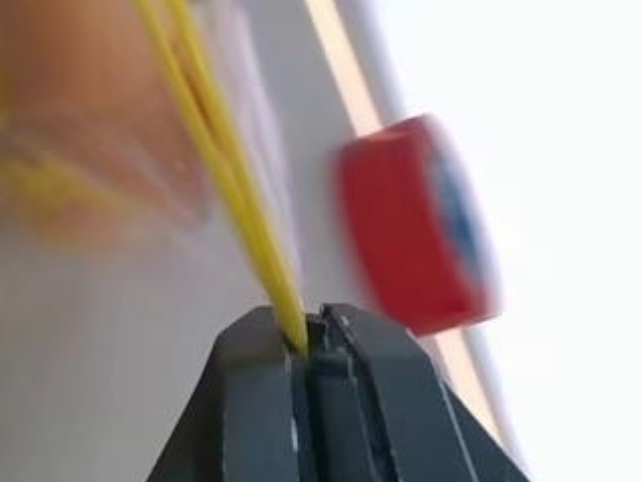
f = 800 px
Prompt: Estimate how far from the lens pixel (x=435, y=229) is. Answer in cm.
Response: 37 cm

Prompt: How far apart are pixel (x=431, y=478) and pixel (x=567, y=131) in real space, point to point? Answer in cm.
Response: 71 cm

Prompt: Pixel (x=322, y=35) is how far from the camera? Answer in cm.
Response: 43 cm

